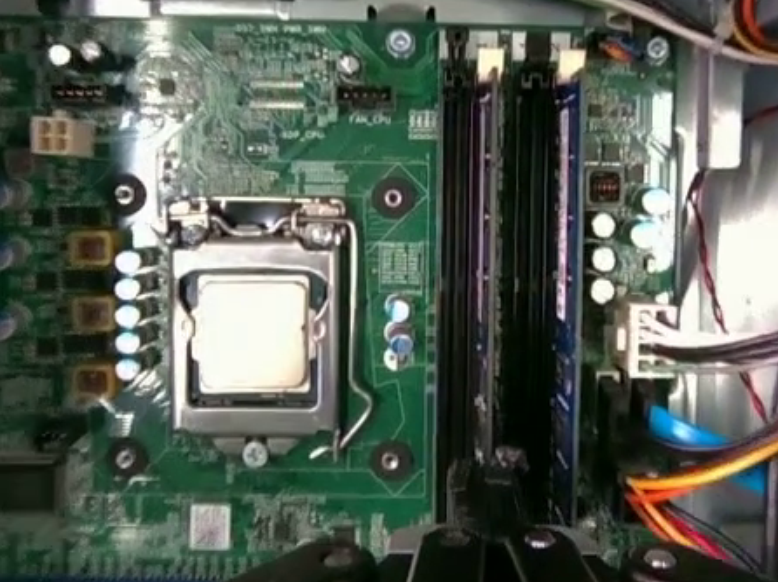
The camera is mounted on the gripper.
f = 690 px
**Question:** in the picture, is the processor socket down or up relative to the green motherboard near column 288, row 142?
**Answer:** down

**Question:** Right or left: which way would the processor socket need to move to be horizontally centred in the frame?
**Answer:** right

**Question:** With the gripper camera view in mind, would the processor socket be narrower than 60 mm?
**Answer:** yes

